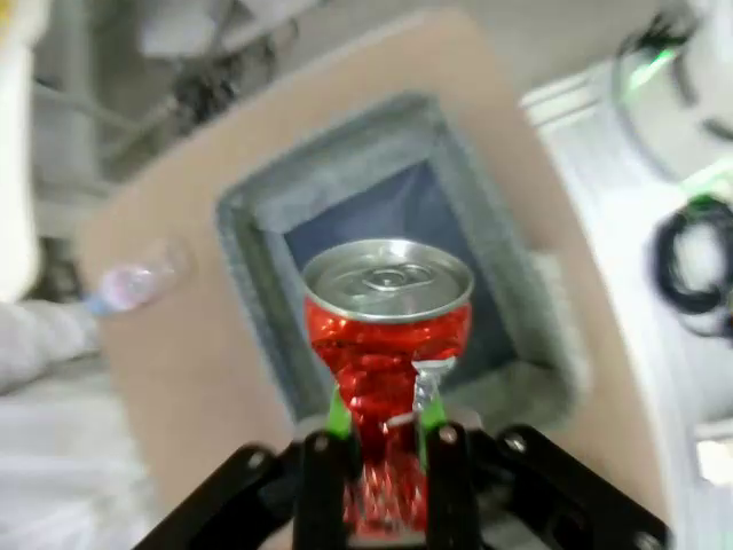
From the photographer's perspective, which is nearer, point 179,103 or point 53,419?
point 53,419

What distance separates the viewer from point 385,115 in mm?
333

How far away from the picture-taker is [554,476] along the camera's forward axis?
0.086 metres

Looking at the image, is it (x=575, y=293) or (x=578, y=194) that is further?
(x=578, y=194)

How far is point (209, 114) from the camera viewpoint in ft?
4.453

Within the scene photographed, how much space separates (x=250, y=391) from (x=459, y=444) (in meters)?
0.365

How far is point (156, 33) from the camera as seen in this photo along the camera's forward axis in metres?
1.412

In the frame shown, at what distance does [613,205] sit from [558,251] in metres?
0.191

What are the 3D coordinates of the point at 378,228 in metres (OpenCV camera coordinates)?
(0.011, -0.050, 0.391)

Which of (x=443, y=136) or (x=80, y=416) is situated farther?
(x=80, y=416)

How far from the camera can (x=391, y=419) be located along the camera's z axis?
4.67 inches

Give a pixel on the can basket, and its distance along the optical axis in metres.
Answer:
(243, 215), 0.376 metres

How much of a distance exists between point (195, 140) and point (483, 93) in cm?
33.5

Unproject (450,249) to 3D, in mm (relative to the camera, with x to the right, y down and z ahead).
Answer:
(77, -29, 375)

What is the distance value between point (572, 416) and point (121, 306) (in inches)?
18.59

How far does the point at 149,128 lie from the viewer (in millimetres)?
1451

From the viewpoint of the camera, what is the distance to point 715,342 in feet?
1.365

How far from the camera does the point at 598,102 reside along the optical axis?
0.459 m
